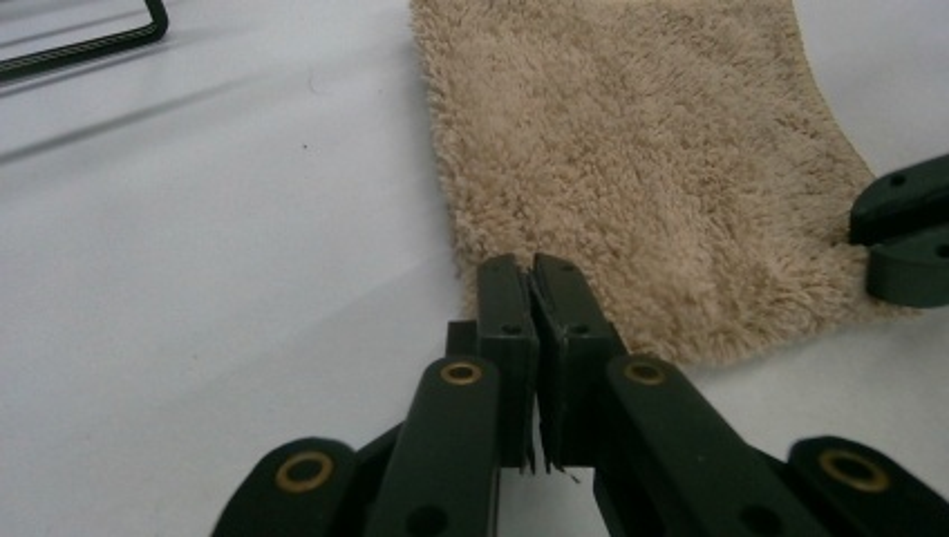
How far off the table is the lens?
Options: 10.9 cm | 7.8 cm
10.9 cm

